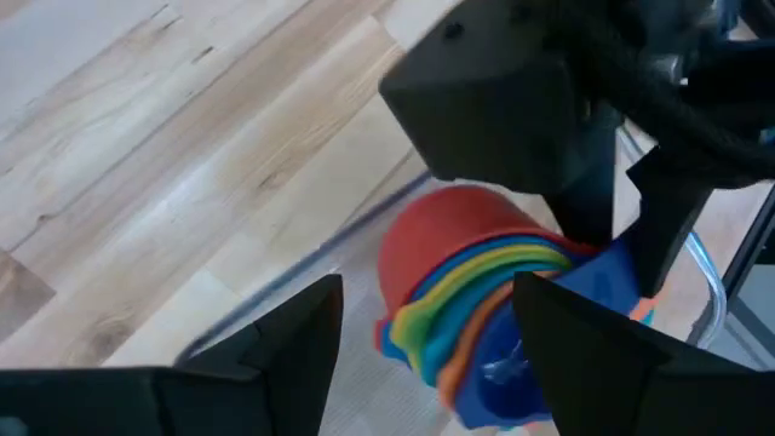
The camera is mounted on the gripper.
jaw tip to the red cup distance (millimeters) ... 57
